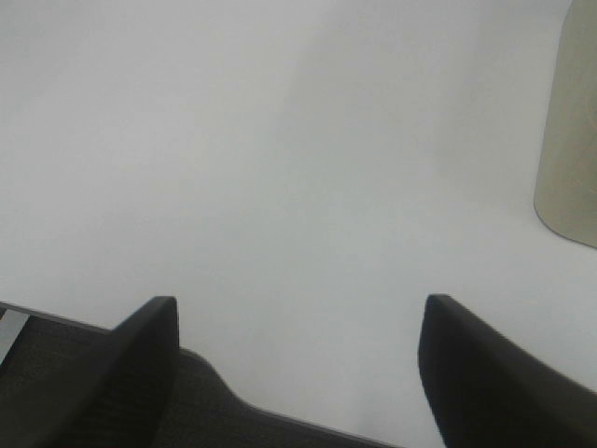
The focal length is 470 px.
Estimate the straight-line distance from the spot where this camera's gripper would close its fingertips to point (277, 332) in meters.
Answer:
0.221

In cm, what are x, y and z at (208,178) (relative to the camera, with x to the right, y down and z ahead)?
(-7.8, -2.5, 40.3)

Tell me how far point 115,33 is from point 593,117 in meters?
0.451

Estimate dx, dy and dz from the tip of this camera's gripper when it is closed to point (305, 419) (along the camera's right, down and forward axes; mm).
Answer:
(4, 106, 184)

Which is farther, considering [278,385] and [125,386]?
[278,385]

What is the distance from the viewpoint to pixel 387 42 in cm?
49.4

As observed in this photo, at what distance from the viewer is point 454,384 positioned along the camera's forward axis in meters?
0.100

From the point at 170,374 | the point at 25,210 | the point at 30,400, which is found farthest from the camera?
the point at 25,210

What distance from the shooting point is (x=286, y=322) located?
337mm

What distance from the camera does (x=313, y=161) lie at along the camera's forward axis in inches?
16.24

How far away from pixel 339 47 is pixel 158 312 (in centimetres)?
43.8

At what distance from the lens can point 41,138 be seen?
426mm

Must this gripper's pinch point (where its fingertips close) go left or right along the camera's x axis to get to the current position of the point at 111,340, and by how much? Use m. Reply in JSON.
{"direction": "left", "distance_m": 0.037}

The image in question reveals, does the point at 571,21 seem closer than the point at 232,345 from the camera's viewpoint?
No

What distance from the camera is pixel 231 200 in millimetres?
392

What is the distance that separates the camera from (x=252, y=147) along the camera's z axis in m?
0.421

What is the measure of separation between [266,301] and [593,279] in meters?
0.246

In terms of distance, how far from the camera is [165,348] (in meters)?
0.107

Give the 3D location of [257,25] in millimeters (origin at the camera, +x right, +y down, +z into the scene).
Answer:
(-44, -198, 509)

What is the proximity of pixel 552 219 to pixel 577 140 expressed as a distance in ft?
0.273

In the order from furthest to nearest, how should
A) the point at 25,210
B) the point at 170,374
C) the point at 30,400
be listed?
the point at 25,210
the point at 170,374
the point at 30,400

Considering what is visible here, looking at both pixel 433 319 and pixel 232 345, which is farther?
pixel 232 345

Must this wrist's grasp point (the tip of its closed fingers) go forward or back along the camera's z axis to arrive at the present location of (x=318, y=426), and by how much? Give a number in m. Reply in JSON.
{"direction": "forward", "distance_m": 0.182}

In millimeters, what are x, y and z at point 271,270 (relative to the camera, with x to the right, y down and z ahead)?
(-21, 48, 358)

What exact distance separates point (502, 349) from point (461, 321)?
12 millimetres

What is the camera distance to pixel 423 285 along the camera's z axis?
13.87 inches

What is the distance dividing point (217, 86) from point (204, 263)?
0.191 metres
